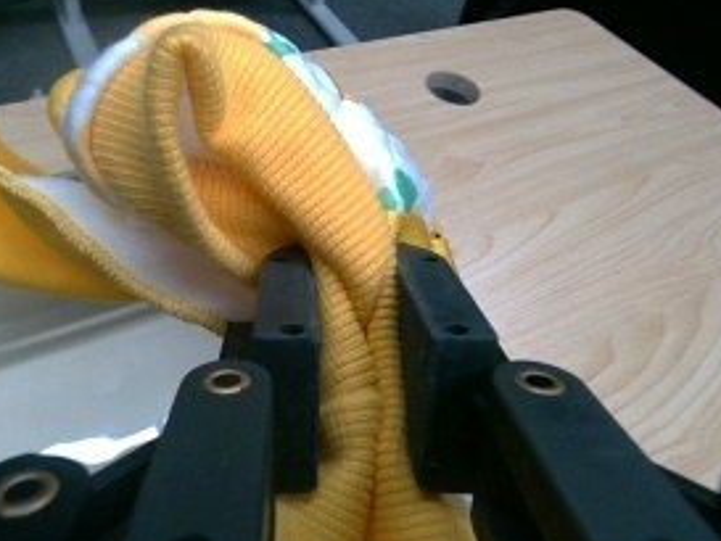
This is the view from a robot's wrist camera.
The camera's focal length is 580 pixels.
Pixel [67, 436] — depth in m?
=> 0.25
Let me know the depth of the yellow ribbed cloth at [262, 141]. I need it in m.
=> 0.09
